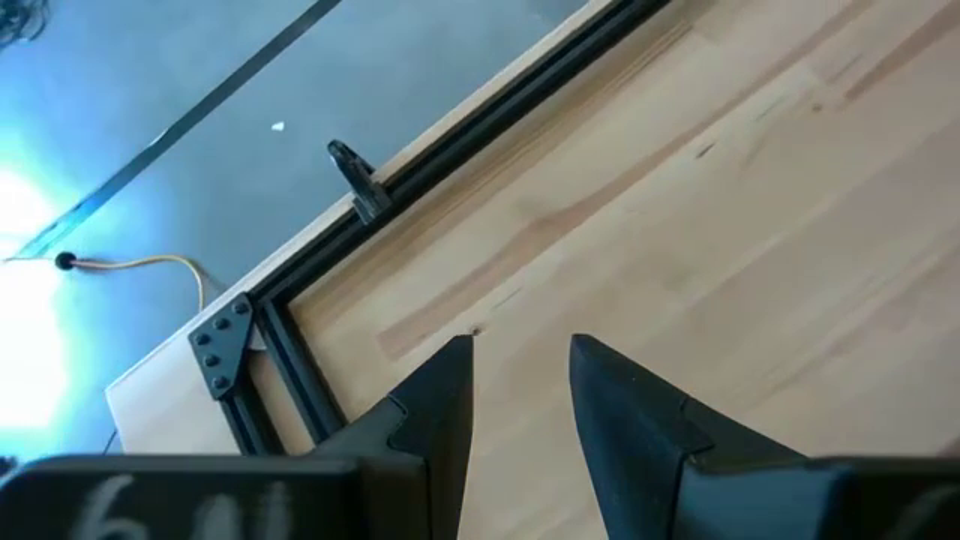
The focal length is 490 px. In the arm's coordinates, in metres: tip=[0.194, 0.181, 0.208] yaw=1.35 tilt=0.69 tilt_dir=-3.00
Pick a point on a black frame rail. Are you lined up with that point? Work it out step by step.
Black frame rail: at (221, 336)
Going straight down, the gripper lands at: (597, 397)
Gap right in the image: about -0.279 m
Gap up in the image: about 0.048 m
Image right, in the arm's axes = (cos(yaw), sin(yaw)) = (cos(1.35), sin(1.35)) = (0.219, 0.976)
Image up, in the arm's axes = (-sin(yaw), cos(yaw)) = (-0.976, 0.219)
Move = gap right * image right + gap up * image up = -0.279 * (0.219, 0.976) + 0.048 * (-0.976, 0.219) = (-0.108, -0.262) m
Goal = tip + move = (0.194, 0.181) + (-0.108, -0.262) = (0.086, -0.081) m
Length of the move = sqrt((-0.108)^2 + (-0.262)^2) = 0.283 m
Lined up (within 0.02 m)? 0.283 >= 0.02, so no
